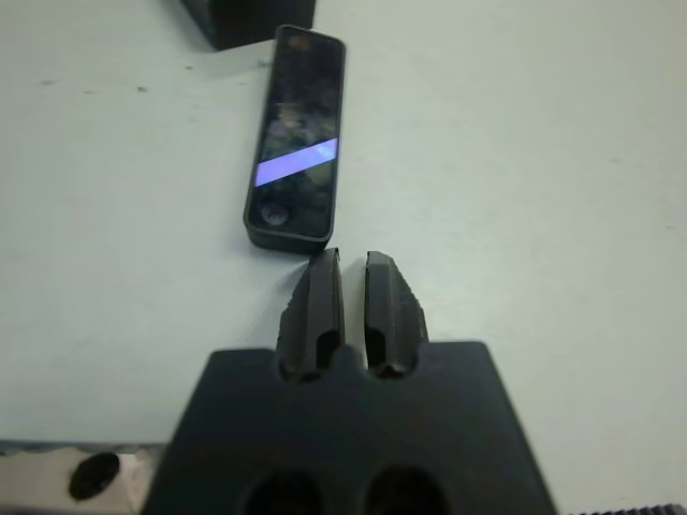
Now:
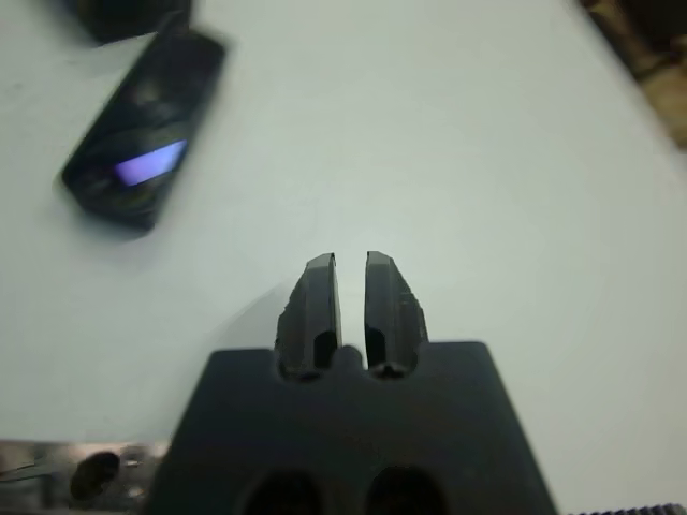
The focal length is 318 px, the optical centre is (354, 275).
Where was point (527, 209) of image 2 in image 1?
out of view
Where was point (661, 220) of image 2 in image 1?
out of view
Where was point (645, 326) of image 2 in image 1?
out of view
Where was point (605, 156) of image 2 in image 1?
out of view
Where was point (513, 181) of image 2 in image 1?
out of view
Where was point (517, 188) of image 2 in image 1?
out of view
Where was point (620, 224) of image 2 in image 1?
out of view
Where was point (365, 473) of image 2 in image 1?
on the gripper
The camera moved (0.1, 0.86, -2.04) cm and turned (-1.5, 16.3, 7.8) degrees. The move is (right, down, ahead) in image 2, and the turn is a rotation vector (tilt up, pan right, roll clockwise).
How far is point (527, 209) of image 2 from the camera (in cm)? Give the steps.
Match in image 1: out of view, so can't triangulate
Depth ≈ 24.2 cm
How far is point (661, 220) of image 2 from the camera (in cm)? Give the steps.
Match in image 1: out of view, so can't triangulate
Depth ≈ 36.7 cm
